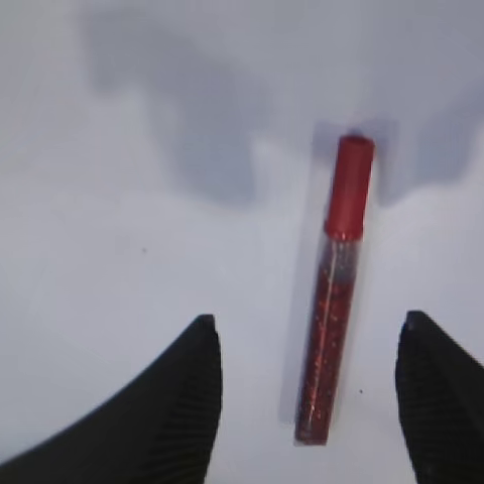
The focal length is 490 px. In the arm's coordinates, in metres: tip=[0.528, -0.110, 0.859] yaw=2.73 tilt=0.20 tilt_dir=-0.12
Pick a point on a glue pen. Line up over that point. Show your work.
Glue pen: at (334, 291)
Spot straight below the gripper: (331, 231)
Offset right in the picture ≈ 0.001 m
Offset up in the picture ≈ -0.023 m
Picture right, in the arm's axes = (cos(yaw), sin(yaw)) = (cos(2.73), sin(2.73)) = (-0.916, 0.400)
Picture up, in the arm's axes = (-sin(yaw), cos(yaw)) = (-0.400, -0.916)
Move = offset right × picture right + offset up × picture up = 0.001 × (-0.916, 0.400) + (-0.023) × (-0.400, -0.916) = (0.008, 0.021) m
New position = tip + move = (0.528, -0.110) + (0.008, 0.021) = (0.536, -0.089) m
Length of the move = √(0.008² + 0.021²) = 0.022 m
Lined up to begin with (within 0.02 m)? 0.022 ≥ 0.02, so no
